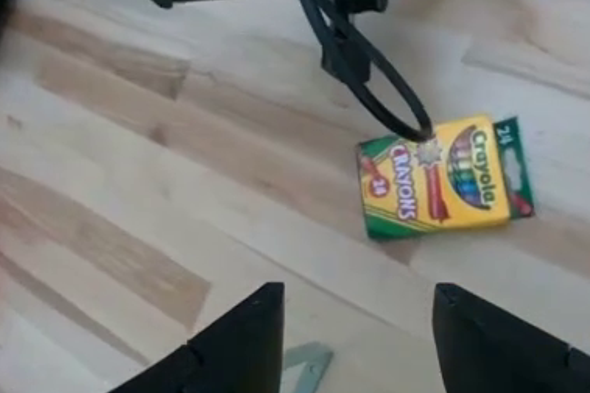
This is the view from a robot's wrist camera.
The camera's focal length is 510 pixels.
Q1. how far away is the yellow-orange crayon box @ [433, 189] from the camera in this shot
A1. 34.8 cm

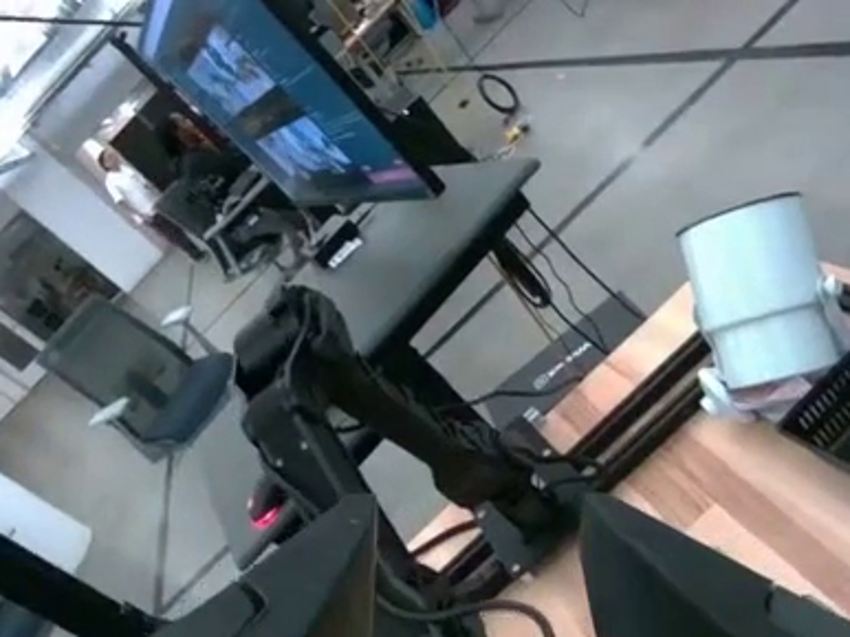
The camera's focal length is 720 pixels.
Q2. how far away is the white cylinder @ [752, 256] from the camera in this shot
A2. 59.8 cm

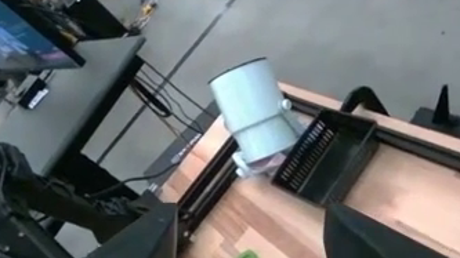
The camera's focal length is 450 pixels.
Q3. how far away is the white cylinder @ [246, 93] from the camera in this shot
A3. 70.7 cm

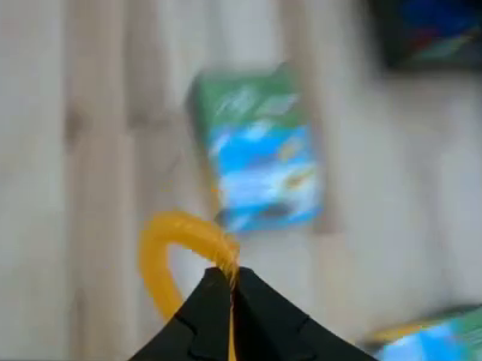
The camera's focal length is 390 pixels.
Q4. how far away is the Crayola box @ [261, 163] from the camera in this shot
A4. 27.1 cm

